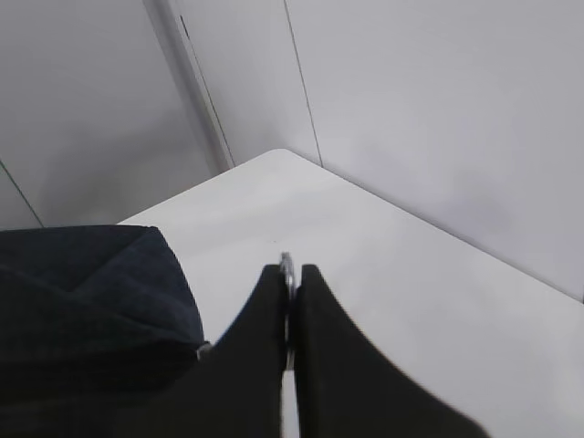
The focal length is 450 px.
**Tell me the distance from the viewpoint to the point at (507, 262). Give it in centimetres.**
44.4

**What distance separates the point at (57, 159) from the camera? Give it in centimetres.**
101.5

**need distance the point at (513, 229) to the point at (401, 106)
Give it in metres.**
0.162

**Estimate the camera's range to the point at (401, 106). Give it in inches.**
18.3

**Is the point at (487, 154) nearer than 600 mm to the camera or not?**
Yes.

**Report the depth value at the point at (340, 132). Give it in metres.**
0.593

